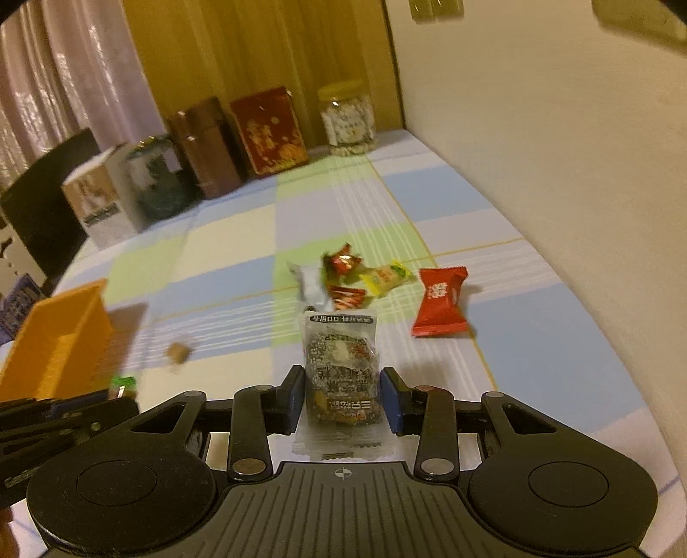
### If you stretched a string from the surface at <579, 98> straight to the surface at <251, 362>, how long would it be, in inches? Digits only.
14.7

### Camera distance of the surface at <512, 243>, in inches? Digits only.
12.8

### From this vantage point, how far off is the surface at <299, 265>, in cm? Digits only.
37.7

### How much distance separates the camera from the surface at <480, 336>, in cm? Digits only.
25.6

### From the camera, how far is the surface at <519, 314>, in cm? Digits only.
26.0

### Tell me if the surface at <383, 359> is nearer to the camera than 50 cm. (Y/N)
Y

